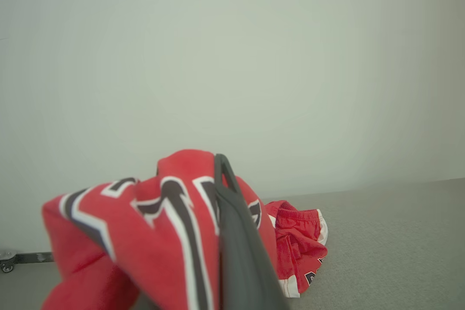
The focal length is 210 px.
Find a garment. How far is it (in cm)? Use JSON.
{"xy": [299, 225], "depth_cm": 40.6}
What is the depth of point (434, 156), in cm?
89.7
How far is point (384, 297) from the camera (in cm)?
31.0
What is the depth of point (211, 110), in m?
0.78
